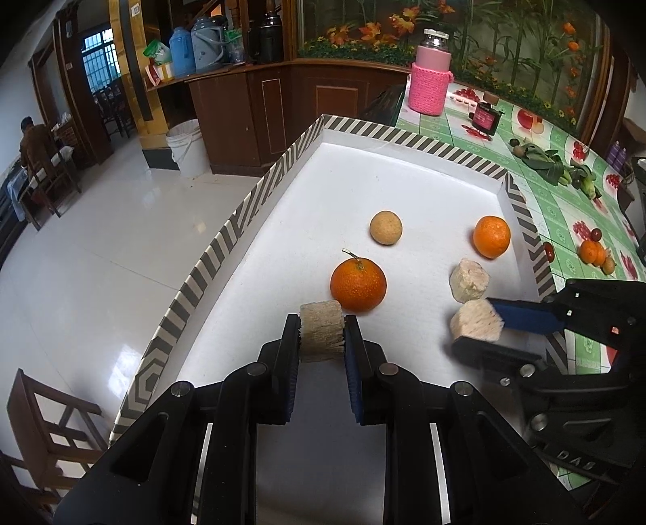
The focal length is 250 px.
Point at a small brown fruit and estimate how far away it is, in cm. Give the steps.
Location: (386, 228)
Opposite edges: (374, 216), (398, 240)
Span in the image = √((398 - 374)² + (240 - 216)²) = 34 px
Physical span ≈ 2.3 cm
Distance = focal length · physical span / span in the image = 250 · 2.3 / 34 = 16.9 cm
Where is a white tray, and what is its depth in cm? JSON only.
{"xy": [319, 465], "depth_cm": 9.4}
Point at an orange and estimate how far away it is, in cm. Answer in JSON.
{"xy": [492, 236], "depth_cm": 15.7}
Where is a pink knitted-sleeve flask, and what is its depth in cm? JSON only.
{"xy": [431, 77], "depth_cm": 33.2}
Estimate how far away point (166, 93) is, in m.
1.204
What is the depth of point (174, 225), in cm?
128.8
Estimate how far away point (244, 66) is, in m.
0.983
